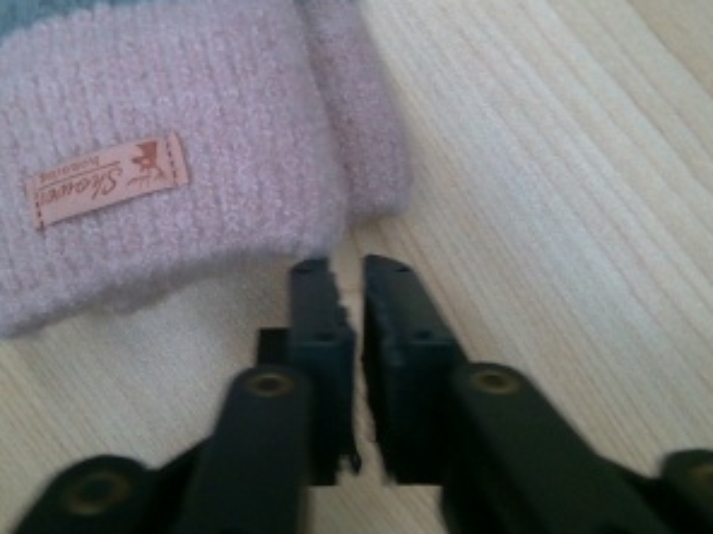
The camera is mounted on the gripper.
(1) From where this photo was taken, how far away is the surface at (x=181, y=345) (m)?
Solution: About 0.130 m from the camera.
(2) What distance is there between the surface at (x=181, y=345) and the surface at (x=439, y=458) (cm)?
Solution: My estimate is 7.8 cm.
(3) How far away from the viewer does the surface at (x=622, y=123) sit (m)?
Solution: About 0.139 m.
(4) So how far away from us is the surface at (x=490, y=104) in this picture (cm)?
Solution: Estimated at 13.5 cm.
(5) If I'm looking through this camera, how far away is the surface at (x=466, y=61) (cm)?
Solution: The surface at (x=466, y=61) sits about 13.4 cm away.
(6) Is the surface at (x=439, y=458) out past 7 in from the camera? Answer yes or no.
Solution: No.
